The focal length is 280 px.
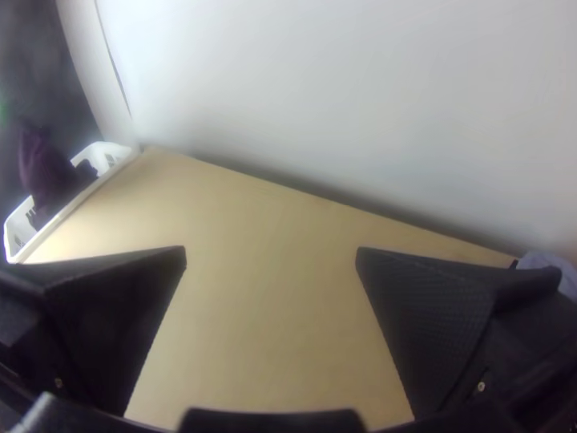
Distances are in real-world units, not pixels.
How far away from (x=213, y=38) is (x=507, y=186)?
0.749 m

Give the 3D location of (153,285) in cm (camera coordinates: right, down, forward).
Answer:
(-4.4, 2.4, 8.1)

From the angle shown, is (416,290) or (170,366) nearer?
(416,290)

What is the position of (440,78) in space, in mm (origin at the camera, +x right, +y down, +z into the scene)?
(268, -228, 379)

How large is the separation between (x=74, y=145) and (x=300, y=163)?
1459 millimetres

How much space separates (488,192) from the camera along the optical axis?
46.3cm

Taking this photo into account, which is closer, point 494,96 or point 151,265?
point 151,265

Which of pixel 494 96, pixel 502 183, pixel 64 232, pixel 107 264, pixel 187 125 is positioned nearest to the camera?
pixel 107 264

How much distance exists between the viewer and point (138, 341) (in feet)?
0.230

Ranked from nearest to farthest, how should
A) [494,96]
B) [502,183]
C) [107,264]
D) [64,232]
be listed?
[107,264], [494,96], [502,183], [64,232]

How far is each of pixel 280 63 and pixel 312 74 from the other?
80mm

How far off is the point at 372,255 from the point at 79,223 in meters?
0.751

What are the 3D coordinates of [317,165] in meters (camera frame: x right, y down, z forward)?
(0.073, -0.124, 0.668)

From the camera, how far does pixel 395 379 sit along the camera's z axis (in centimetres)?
32.1

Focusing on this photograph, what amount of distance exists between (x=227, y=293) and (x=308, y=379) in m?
0.194

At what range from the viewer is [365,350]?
0.359 meters

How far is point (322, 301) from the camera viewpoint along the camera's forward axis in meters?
0.421

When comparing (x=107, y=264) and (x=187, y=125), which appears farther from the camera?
(x=187, y=125)

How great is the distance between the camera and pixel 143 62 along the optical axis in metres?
0.740

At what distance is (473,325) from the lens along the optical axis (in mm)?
48

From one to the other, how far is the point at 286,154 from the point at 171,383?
0.578 metres

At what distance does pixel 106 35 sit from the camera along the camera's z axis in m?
0.734

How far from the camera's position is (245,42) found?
20.45 inches
